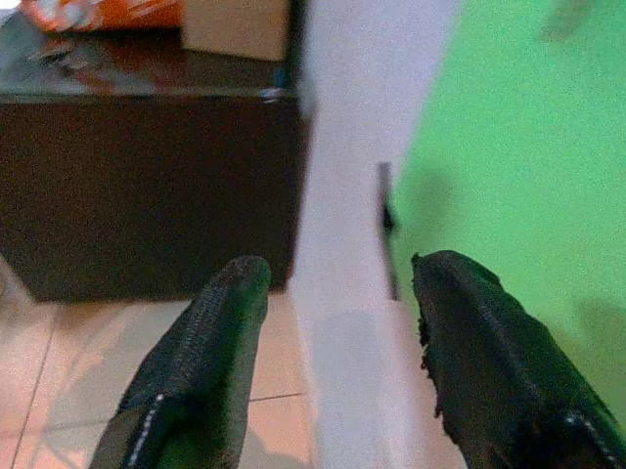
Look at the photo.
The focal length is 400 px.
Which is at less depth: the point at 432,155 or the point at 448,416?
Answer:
point at 448,416
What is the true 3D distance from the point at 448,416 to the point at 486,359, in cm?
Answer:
2.5
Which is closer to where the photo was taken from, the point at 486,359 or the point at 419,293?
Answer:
point at 486,359
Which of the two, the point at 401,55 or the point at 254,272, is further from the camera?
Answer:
point at 401,55
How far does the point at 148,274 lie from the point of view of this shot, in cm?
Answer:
84.3
